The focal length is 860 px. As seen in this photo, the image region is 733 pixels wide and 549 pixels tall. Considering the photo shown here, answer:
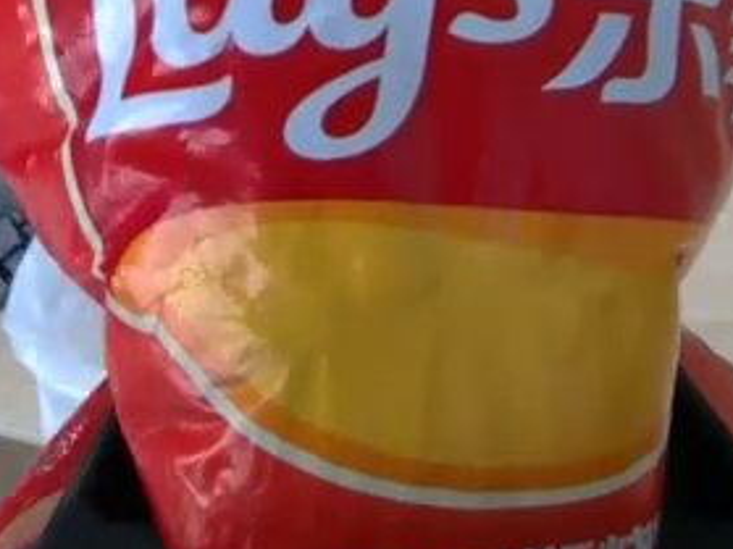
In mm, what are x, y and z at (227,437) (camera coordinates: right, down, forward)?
(-10, 12, 65)

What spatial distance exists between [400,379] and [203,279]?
1.6cm

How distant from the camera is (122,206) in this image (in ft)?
0.208

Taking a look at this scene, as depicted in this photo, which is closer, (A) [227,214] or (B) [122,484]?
(A) [227,214]

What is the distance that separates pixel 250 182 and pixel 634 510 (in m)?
0.041

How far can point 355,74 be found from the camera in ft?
0.192

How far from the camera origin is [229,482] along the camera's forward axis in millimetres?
65

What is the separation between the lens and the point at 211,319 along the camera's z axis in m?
0.063

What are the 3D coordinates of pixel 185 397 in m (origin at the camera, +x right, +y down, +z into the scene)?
(-0.014, 0.009, 0.065)

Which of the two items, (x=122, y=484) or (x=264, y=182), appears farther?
(x=122, y=484)

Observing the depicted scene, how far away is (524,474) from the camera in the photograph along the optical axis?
2.58 inches

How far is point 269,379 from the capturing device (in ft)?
0.206

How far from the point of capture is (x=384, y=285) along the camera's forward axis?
0.061 metres

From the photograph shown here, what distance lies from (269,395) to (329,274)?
0.033ft

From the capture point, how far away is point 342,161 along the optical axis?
0.196 feet

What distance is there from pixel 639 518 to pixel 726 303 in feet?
1.212

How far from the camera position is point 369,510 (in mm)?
65

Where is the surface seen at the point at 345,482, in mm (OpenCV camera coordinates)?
(-2, 16, 64)

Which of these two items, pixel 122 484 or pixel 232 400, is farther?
pixel 122 484

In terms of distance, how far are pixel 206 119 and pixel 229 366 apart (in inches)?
0.70
